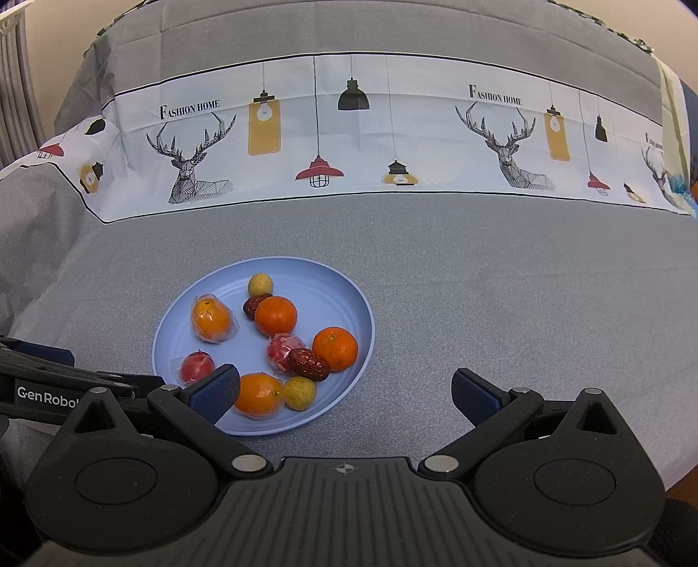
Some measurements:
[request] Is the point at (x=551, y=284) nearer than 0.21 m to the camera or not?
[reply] nope
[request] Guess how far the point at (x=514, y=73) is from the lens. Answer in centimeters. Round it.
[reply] 52 cm
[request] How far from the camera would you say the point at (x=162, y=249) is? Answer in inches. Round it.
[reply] 16 in
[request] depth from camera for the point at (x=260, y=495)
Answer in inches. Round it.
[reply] 2 in
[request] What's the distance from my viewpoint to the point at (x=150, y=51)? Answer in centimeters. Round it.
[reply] 44 cm
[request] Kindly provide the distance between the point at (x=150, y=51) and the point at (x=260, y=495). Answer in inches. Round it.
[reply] 30 in
